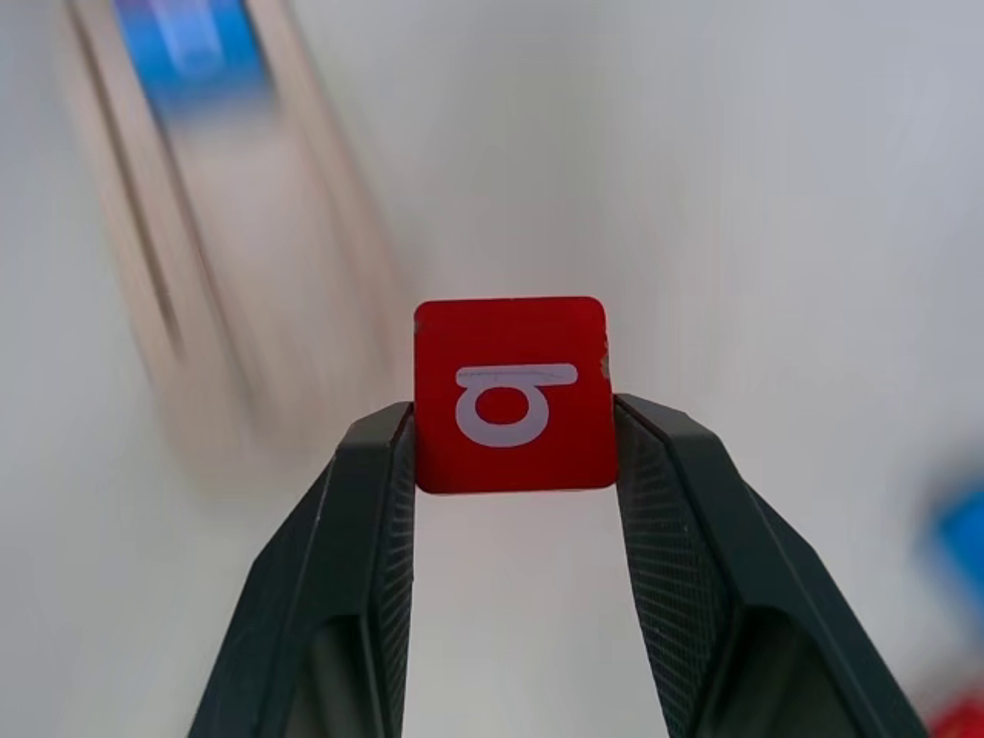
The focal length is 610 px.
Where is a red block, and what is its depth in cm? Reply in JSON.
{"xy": [514, 415], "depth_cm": 9.7}
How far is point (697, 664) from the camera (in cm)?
6.4
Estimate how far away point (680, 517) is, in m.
0.068
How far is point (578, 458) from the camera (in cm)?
9.4
